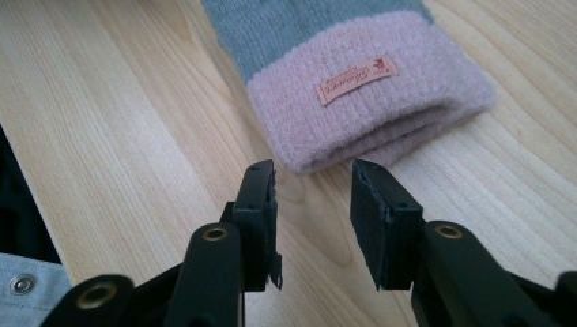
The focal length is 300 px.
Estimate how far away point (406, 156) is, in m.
0.144
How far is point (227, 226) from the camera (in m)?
0.072
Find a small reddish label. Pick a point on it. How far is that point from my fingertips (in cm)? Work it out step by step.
Where the fingertips would meet: pixel (311, 186), depth ≈ 11.2 cm
Small reddish label: pixel (376, 70), depth ≈ 11.6 cm
Forward = object depth - fingertip depth = 11.6 - 11.2 = 0.4 cm
Right of the fingertips ≈ 2.6 cm
Down from the fingertips ≈ -4.5 cm
Distance = √(forward² + right² + down²) = √(0.4² + 2.6² + (-4.5)²) = 5.2 cm
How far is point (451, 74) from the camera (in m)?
0.112
